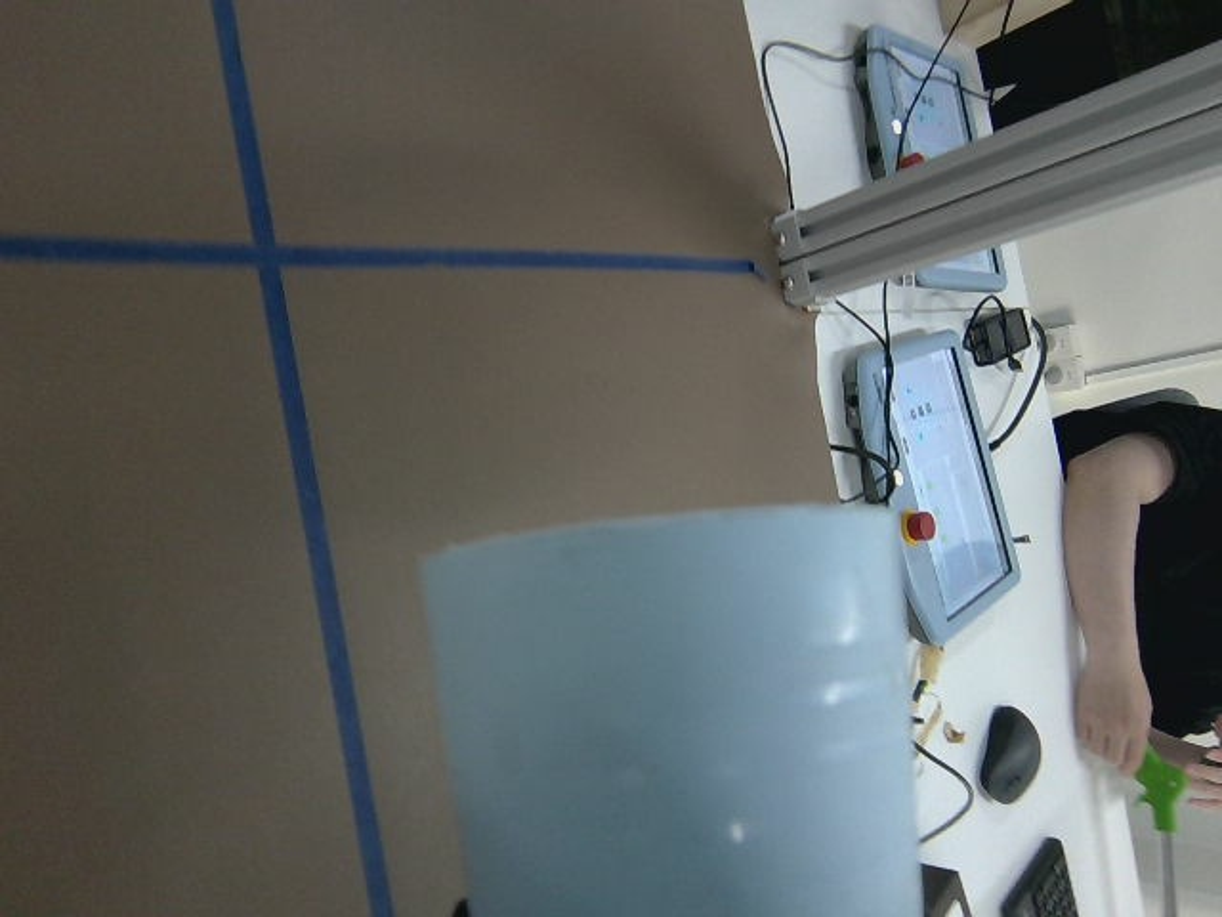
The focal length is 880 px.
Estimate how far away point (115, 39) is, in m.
0.358
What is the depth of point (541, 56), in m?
0.516
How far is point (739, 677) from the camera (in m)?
0.097
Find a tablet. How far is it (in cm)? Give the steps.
Location: (957, 572)
Edge pixels: (894, 341), (966, 622)
Span in the image = √((966 − 894)² + (622 − 341)²) = 290 px
Actual span ≈ 29.8 cm
Depth = focal length × actual span ÷ span in the image = 880 × 29.8 ÷ 290 = 90.4 cm
